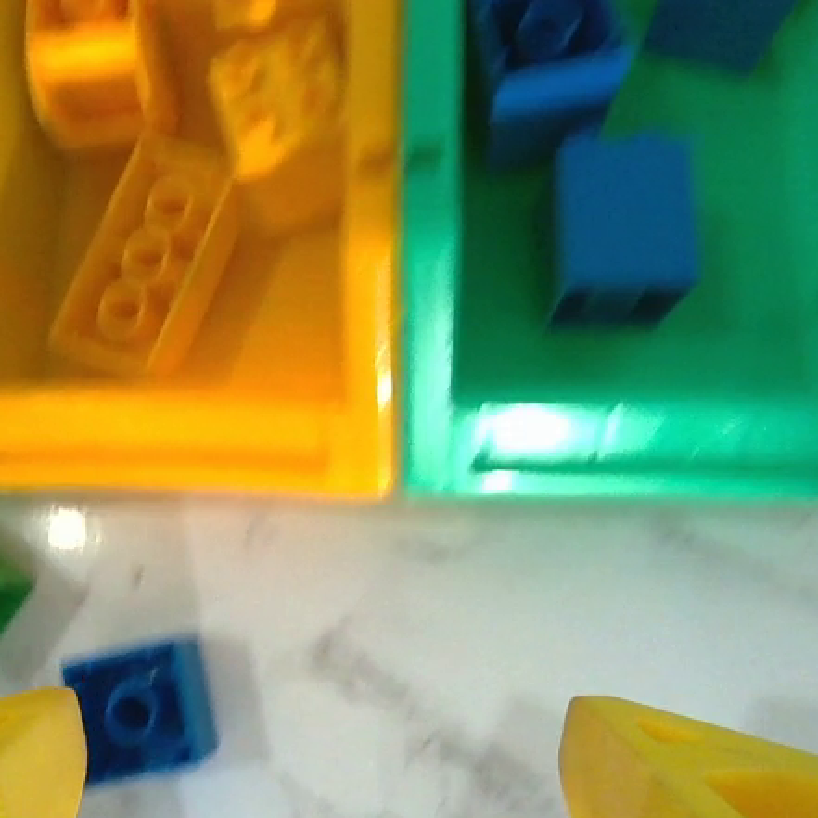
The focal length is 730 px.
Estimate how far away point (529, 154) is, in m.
0.206
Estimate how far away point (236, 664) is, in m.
0.202
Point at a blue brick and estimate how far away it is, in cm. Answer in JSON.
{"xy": [551, 56], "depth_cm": 17.7}
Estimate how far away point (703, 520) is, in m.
0.192
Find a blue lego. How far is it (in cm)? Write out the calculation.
Location: (143, 696)
Endpoints: (128, 649), (156, 770)
Size in pixels = sqrt((156 - 128)^2 + (770 - 649)^2) = 124 px
Actual size ≈ 3.0 cm
Depth = focal length * actual size / size in pixels = 730 * 3.0 / 124 = 17.7 cm
